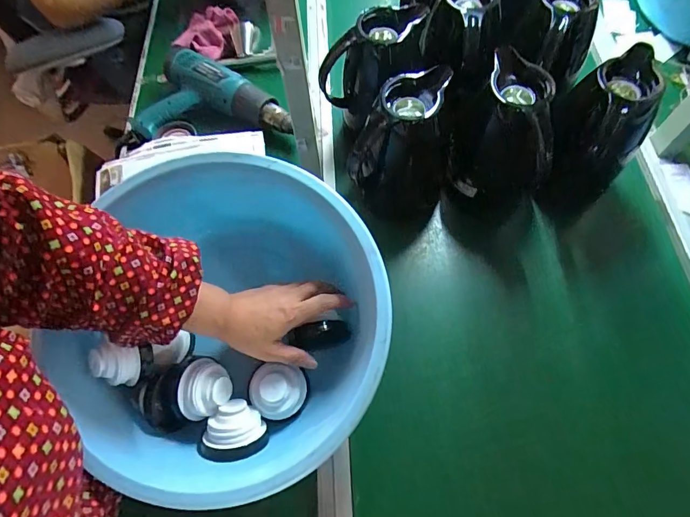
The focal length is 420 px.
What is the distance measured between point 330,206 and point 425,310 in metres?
0.25

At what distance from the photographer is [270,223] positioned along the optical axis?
561 millimetres

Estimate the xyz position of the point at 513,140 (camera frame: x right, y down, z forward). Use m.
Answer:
(0.233, -0.164, 0.583)

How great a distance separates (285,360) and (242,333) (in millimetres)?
64

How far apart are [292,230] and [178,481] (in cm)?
31.2

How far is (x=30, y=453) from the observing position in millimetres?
253

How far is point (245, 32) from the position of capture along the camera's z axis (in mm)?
774

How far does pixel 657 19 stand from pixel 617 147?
19.77 inches

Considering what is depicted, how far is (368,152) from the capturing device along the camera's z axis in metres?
0.58

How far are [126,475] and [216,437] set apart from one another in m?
0.10

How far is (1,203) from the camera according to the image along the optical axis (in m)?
0.31

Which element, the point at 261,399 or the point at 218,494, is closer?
the point at 218,494

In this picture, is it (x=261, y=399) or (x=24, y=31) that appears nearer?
(x=261, y=399)

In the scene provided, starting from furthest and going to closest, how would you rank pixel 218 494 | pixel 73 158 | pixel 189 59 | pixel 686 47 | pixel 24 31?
pixel 73 158 > pixel 24 31 > pixel 686 47 > pixel 189 59 > pixel 218 494

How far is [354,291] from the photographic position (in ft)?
1.94

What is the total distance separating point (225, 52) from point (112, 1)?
28.6 cm

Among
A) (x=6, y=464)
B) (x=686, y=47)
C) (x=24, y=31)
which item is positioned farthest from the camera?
(x=24, y=31)

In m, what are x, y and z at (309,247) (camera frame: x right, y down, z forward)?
(-0.049, -0.014, 0.576)

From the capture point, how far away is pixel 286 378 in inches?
20.28

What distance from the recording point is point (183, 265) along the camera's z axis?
0.42 m

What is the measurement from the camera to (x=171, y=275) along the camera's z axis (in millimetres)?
404

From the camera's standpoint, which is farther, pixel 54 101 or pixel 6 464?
pixel 54 101

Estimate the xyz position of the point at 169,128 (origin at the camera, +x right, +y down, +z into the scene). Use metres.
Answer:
(-0.294, -0.218, 0.707)
